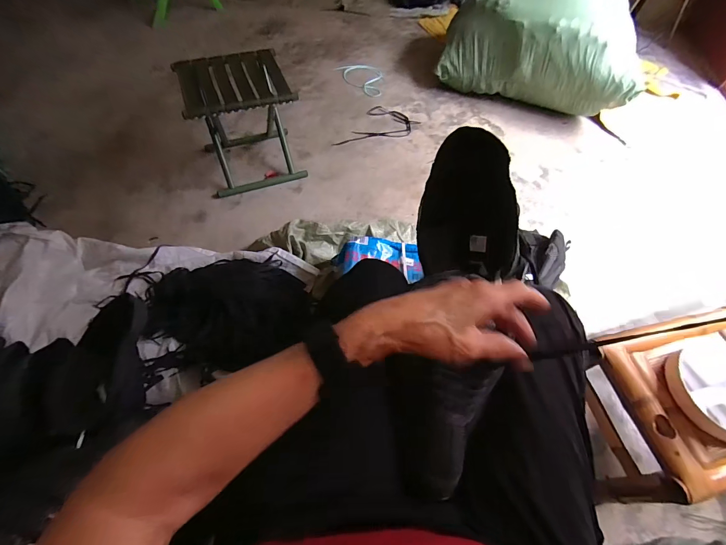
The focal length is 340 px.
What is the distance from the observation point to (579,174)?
1.259m

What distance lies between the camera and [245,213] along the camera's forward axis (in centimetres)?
111.4

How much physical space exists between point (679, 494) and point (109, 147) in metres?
1.822

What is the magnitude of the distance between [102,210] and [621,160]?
185.3 centimetres

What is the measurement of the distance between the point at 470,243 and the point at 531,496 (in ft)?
1.151

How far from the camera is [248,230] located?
3.559 ft

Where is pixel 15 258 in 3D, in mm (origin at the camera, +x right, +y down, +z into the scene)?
(-965, -40, 938)

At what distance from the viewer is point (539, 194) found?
49.00 inches

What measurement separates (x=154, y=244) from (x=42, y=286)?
280 mm

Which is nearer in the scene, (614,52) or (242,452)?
(242,452)

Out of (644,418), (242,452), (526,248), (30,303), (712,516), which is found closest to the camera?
(242,452)

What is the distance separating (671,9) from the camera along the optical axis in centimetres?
183.0

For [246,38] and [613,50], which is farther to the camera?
[246,38]

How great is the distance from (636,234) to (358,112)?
108.5 centimetres

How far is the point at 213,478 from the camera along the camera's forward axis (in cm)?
22.1

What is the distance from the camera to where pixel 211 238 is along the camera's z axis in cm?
105.3

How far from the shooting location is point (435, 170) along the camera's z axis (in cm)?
50.9

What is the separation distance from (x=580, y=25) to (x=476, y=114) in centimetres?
43.6

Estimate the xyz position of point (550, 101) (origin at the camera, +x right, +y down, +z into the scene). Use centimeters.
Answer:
(75.7, -69.2, 136.7)

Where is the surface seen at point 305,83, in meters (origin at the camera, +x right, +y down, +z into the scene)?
(-0.269, -0.885, 1.579)

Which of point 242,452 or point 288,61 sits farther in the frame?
point 288,61

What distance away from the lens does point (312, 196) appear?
1.155 metres

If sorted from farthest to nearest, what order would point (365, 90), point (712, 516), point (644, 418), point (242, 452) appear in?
point (365, 90), point (712, 516), point (644, 418), point (242, 452)
